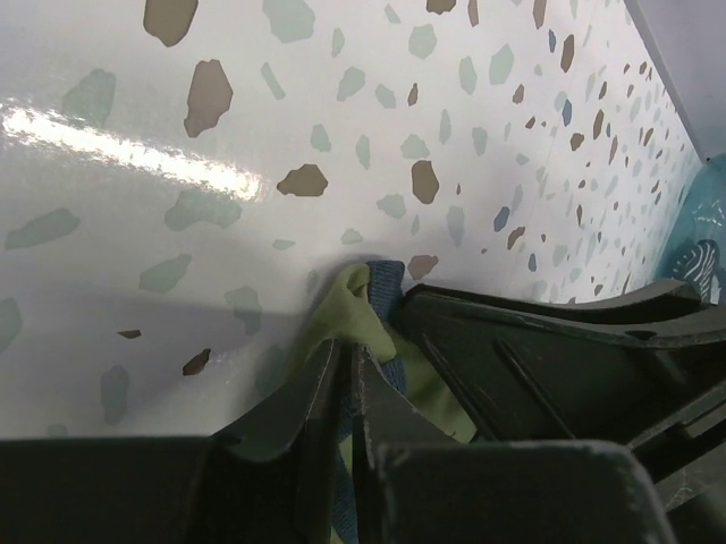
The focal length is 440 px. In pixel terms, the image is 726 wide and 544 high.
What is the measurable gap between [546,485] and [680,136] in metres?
0.519

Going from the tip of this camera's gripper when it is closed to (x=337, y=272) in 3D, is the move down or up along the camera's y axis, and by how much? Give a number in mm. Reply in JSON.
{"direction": "up", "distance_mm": 26}

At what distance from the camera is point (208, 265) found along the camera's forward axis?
5.17 inches

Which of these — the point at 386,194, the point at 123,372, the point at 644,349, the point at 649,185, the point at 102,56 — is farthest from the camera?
the point at 649,185

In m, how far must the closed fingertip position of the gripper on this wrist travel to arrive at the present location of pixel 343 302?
0.017

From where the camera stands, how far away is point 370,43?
0.491 ft

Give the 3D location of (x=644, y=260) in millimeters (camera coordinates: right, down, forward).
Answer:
(292, -17, 465)

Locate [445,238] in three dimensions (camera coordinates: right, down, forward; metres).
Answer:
(0.035, -0.018, 0.209)

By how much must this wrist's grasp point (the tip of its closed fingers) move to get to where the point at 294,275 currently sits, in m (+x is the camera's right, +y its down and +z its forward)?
(-0.018, -0.024, 0.006)

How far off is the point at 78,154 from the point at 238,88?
4.5 cm

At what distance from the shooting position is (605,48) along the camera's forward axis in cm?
27.0

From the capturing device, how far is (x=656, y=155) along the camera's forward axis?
15.63 inches

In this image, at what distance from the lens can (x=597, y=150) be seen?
30.4cm

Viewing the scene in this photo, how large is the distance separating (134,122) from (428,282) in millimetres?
139

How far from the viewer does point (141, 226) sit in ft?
0.378

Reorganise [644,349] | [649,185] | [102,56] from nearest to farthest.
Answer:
[102,56] < [644,349] < [649,185]

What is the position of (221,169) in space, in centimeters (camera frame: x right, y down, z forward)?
(-4.2, -3.0, 12.6)

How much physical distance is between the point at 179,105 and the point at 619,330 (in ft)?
0.498

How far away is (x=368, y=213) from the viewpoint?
0.559 ft

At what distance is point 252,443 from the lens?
0.224 ft

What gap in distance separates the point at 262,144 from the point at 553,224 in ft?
0.707

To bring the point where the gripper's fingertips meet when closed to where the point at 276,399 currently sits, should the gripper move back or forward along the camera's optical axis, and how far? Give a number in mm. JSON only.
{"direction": "back", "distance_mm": 55}

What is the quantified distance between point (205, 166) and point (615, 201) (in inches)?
13.26

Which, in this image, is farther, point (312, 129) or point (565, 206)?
point (565, 206)

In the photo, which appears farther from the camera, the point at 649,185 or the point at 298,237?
the point at 649,185

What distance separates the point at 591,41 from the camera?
0.839 ft

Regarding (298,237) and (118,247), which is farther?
(298,237)
